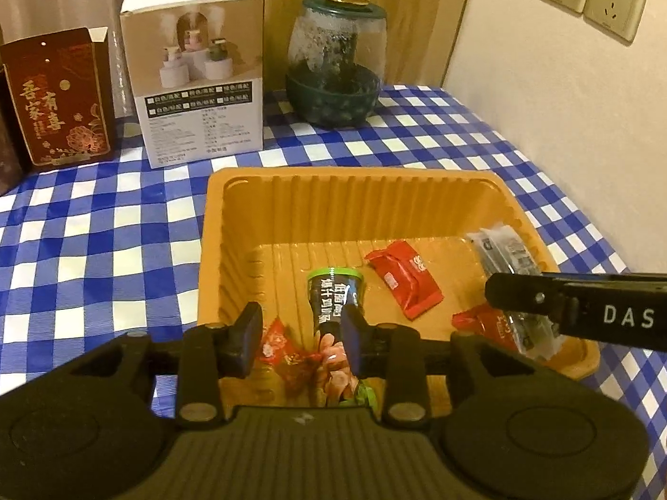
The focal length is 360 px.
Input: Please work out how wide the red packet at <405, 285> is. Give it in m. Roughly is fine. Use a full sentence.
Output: For the red packet at <405, 285>, the width is 0.03 m.
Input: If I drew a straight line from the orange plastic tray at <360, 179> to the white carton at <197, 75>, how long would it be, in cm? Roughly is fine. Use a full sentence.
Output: The Euclidean distance from the orange plastic tray at <360, 179> to the white carton at <197, 75> measures 19 cm.
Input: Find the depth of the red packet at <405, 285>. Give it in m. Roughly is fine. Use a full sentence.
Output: From where the picture was taken, the red packet at <405, 285> is about 0.27 m away.
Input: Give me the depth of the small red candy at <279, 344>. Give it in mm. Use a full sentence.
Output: Measured from the camera, the small red candy at <279, 344> is 223 mm away.
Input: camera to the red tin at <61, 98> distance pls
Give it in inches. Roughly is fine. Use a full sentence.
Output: The red tin at <61, 98> appears at a camera distance of 12 in.
